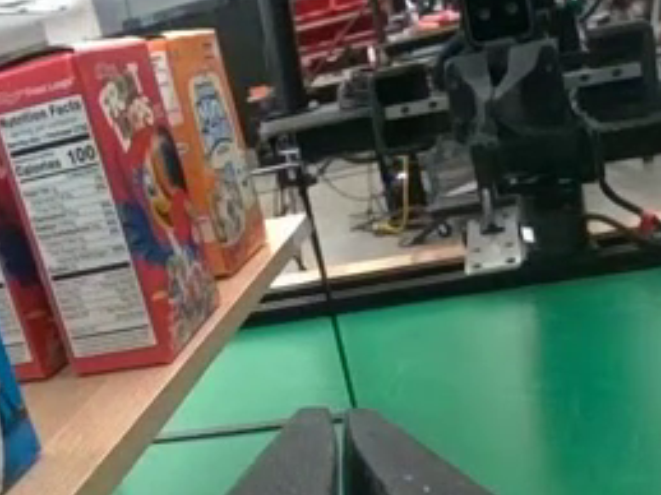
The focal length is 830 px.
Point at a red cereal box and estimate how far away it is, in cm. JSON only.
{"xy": [77, 108], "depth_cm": 28.9}
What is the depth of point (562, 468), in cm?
45.5
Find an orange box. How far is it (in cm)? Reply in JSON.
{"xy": [230, 228], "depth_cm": 43.1}
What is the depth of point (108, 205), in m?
0.298
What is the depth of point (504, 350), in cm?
62.2
